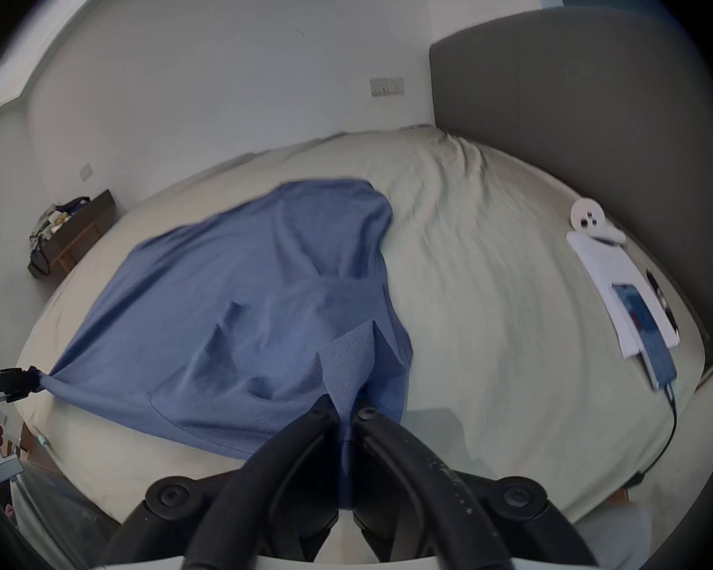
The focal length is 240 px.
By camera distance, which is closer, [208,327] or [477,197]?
[208,327]

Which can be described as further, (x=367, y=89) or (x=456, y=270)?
(x=367, y=89)

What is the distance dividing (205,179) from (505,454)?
1348mm

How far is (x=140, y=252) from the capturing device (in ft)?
1.47

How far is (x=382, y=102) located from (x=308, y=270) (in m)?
1.27

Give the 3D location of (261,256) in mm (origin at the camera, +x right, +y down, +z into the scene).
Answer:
(-137, -43, 328)

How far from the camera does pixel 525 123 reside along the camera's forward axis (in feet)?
1.54

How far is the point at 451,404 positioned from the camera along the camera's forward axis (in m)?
0.16

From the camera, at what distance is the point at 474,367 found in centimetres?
17.5

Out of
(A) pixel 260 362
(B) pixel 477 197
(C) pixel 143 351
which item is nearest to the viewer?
(A) pixel 260 362

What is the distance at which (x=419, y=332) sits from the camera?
0.21m

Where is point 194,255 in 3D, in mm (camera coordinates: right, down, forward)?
(-295, -57, 371)

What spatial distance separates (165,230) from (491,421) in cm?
80.8

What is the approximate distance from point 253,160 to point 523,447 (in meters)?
1.30

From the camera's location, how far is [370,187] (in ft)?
1.39

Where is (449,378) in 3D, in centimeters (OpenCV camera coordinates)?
(7.4, 7.4, 17.2)

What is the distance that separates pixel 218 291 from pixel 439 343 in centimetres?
27.6

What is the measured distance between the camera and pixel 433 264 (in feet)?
0.89

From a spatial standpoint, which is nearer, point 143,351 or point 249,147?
point 143,351

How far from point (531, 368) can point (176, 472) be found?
1.046 feet

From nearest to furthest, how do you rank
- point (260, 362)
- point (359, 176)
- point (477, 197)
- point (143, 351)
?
point (260, 362) → point (143, 351) → point (477, 197) → point (359, 176)

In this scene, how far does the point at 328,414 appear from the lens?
8.5 cm

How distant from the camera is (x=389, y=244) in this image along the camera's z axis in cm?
31.3
